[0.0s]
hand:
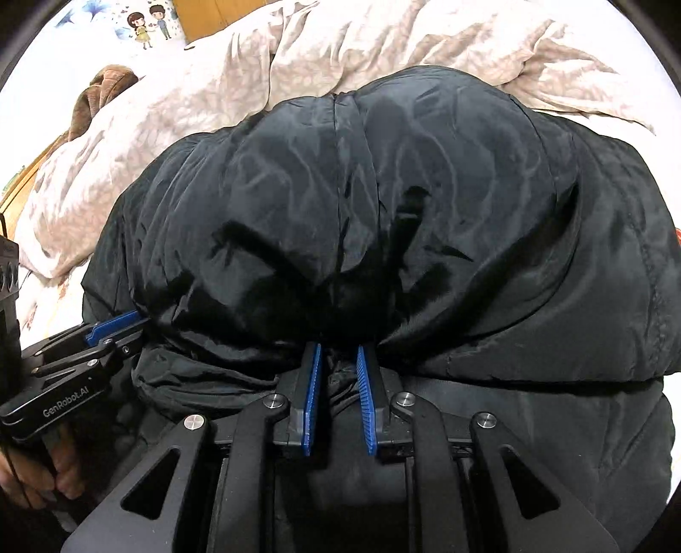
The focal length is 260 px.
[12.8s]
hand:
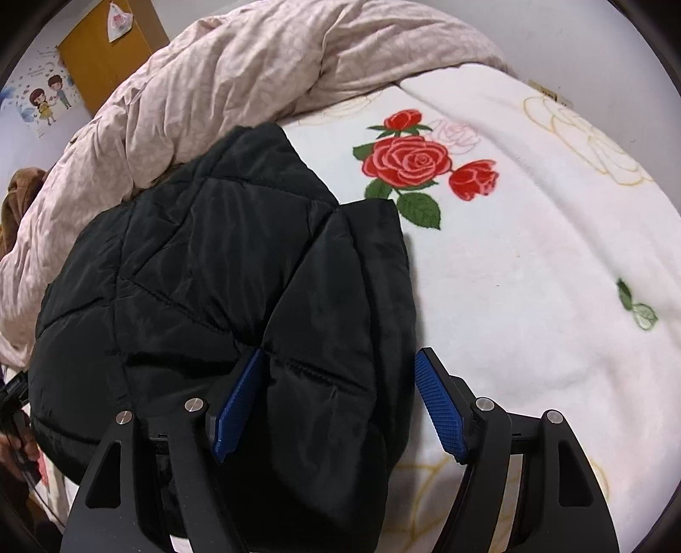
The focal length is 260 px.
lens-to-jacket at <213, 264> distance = 12.7 cm
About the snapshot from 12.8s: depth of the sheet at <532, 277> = 13.7 cm
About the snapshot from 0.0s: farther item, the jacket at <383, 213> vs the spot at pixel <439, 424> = the jacket at <383, 213>
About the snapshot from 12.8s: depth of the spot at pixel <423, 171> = 21.7 cm
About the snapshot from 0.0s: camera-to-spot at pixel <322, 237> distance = 9.7 cm
